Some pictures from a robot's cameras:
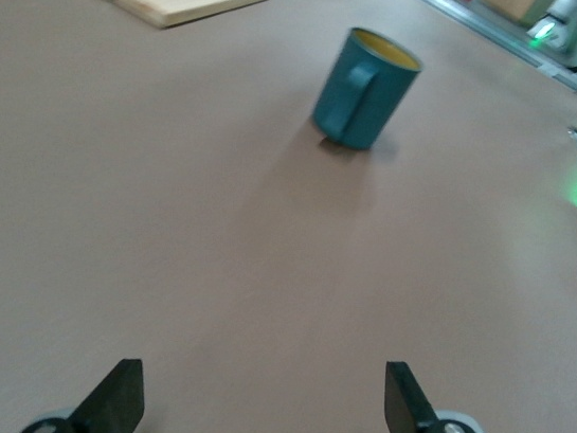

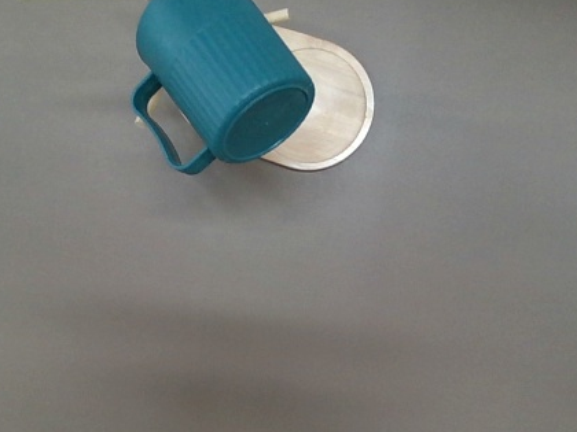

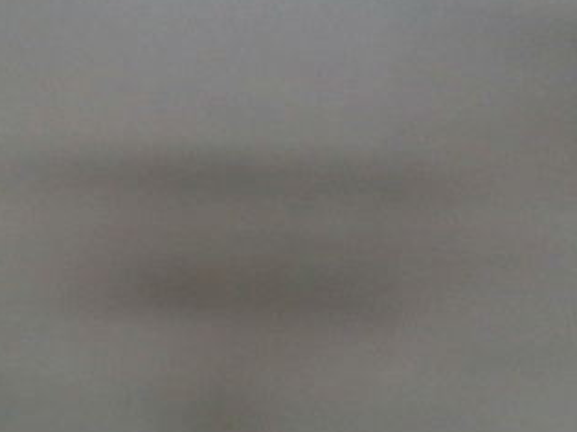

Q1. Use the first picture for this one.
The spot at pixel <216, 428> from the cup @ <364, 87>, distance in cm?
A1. 29.6

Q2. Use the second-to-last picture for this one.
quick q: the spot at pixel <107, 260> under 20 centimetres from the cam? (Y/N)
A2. N.

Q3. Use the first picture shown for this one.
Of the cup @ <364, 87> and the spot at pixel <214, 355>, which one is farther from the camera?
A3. cup @ <364, 87>

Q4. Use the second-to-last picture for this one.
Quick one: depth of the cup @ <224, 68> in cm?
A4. 32.1

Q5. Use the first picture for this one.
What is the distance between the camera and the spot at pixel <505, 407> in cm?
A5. 25.5

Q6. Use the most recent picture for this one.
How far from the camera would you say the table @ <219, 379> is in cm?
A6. 62.2

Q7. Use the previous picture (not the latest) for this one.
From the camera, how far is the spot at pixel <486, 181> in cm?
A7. 59.4

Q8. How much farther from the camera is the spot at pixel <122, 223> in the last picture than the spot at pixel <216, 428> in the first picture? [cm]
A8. 39.2

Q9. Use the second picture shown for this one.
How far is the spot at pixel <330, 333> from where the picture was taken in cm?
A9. 59.5

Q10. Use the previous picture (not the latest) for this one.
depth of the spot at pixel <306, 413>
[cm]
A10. 59.7

